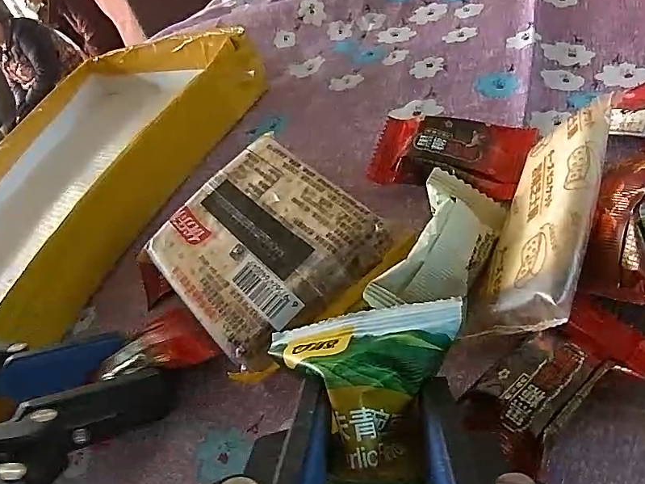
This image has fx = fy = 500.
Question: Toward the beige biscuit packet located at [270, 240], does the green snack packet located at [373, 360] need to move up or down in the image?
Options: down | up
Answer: up

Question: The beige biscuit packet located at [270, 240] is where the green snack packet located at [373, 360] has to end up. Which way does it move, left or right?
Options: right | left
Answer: left

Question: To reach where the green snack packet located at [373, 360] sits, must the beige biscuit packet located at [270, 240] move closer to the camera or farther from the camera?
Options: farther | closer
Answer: closer

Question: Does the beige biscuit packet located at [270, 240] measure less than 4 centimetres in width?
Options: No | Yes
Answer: No

